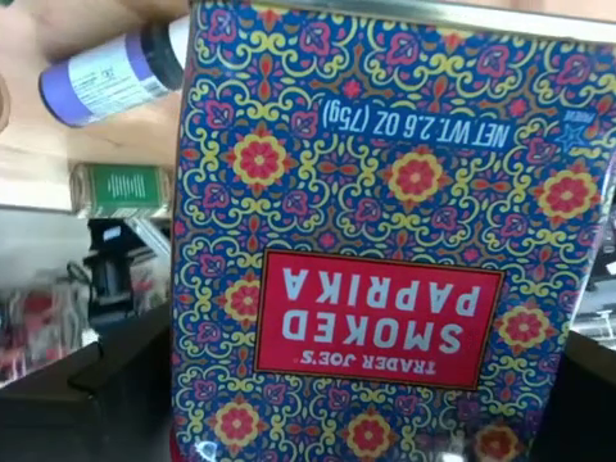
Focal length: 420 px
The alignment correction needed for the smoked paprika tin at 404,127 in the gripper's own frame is 5 mm to the right and 50 mm up.
